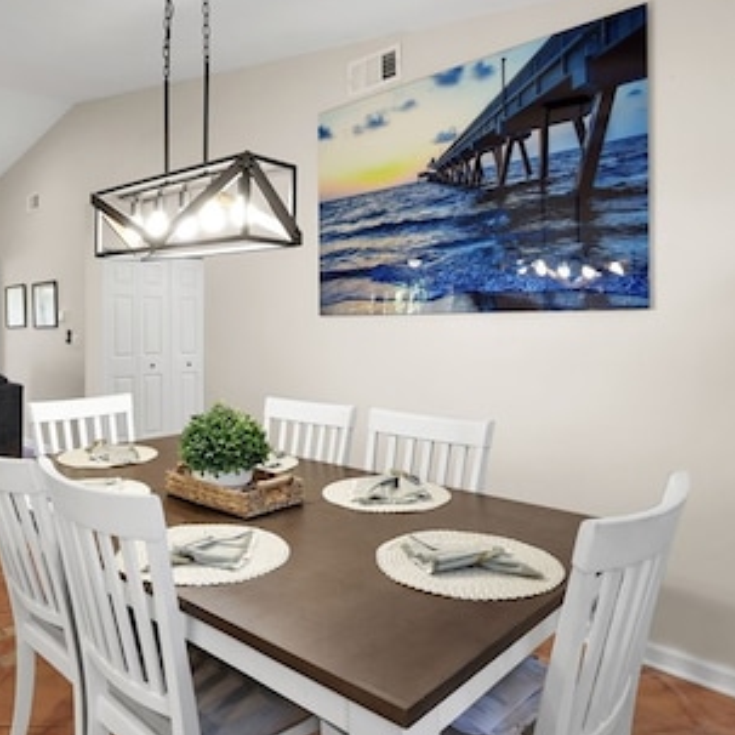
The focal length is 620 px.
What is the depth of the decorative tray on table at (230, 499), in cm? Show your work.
Edges: (164, 490), (303, 497)
Real span ≈ 38.6 cm
Span in pixels = √((303 − 164)² + (497 − 490)²) = 139 px
Depth = focal length × real span ÷ span in pixels = 620 × 38.6 ÷ 139 = 172.2 cm
